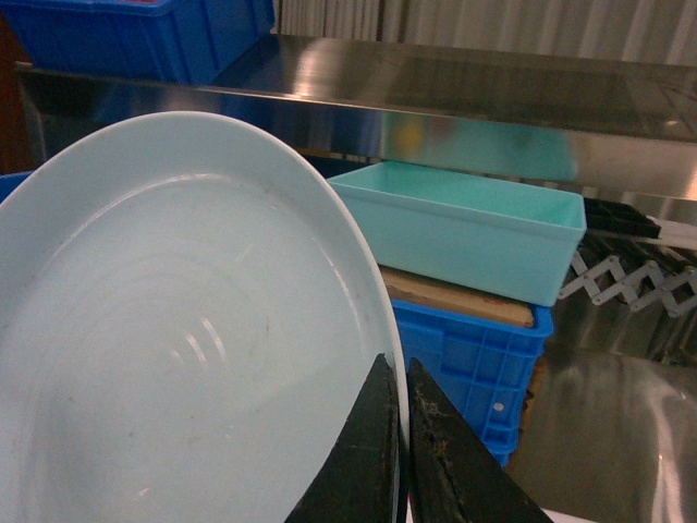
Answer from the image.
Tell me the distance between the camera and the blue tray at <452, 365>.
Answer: About 19.5 inches from the camera.
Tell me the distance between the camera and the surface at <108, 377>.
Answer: About 5.4 inches from the camera.
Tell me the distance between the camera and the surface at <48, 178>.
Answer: About 5.6 inches from the camera.
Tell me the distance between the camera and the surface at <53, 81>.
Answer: About 31.7 inches from the camera.
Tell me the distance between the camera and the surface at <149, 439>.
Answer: About 5.0 inches from the camera.
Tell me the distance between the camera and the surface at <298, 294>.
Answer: About 4.7 inches from the camera.
